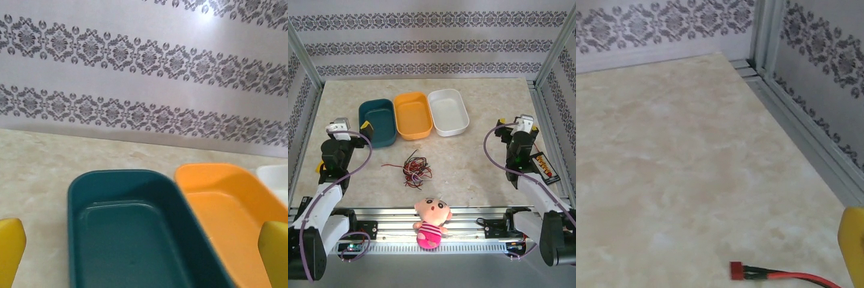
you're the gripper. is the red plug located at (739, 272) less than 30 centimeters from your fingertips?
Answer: Yep.
